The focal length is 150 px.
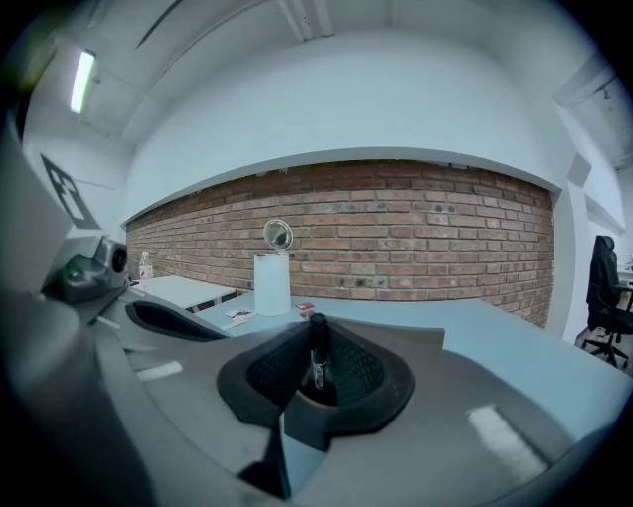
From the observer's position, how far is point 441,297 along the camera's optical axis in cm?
55.3

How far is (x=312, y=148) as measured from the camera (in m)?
0.564

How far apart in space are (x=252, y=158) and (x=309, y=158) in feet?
0.940

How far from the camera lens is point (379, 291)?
63.0 centimetres

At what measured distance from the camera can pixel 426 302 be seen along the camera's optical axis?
1.830 feet

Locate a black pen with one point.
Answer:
[318,362]

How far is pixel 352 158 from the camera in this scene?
1.961 ft

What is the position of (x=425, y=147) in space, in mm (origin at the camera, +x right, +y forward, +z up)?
(442, 449, 429)

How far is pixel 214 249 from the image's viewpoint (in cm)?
87.5

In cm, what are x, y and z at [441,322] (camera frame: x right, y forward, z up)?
(40.9, 38.1, -22.8)

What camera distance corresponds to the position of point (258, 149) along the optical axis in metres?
0.628

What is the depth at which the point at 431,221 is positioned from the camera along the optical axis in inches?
22.23

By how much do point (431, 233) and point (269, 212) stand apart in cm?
79.4

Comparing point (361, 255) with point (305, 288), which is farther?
point (305, 288)

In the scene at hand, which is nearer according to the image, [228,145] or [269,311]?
[269,311]

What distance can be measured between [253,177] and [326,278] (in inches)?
27.65

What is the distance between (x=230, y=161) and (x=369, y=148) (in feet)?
2.316

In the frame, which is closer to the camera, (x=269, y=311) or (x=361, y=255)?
(x=269, y=311)
